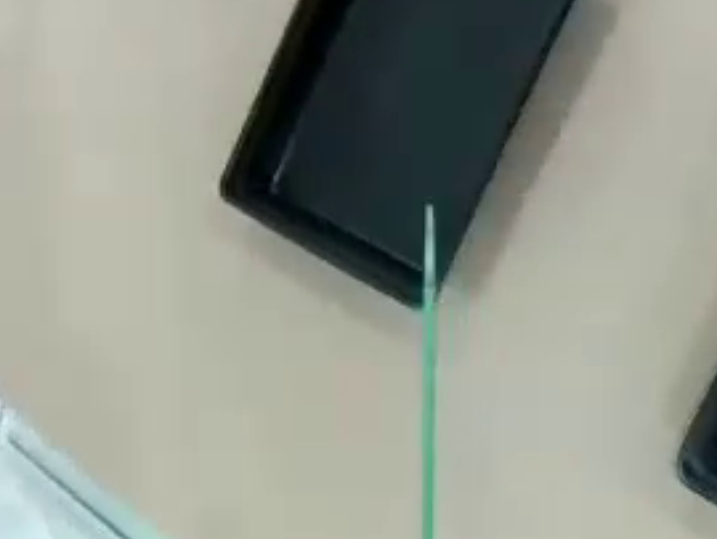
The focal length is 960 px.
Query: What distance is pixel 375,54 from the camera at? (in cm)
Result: 48.2 centimetres
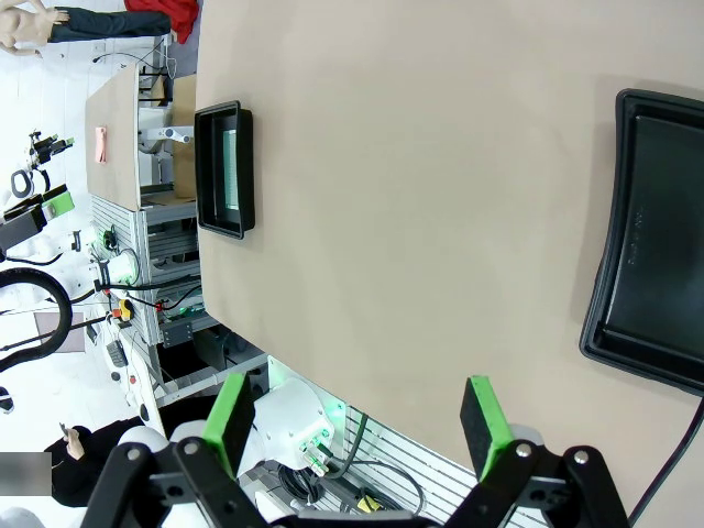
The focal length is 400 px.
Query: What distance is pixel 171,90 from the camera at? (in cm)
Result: 257.3 centimetres
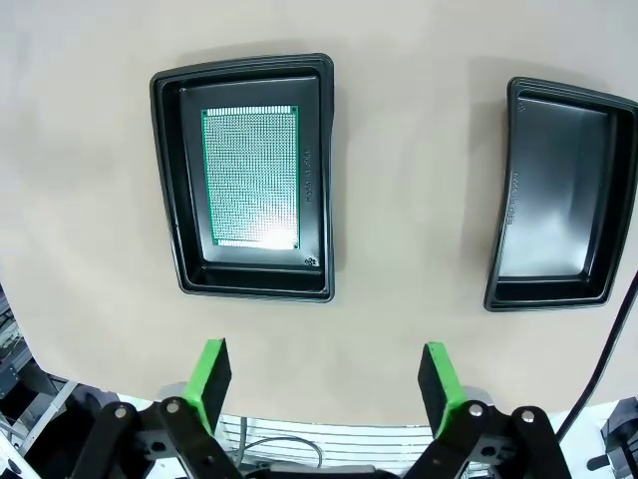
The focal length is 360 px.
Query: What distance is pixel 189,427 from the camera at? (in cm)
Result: 8.3 centimetres
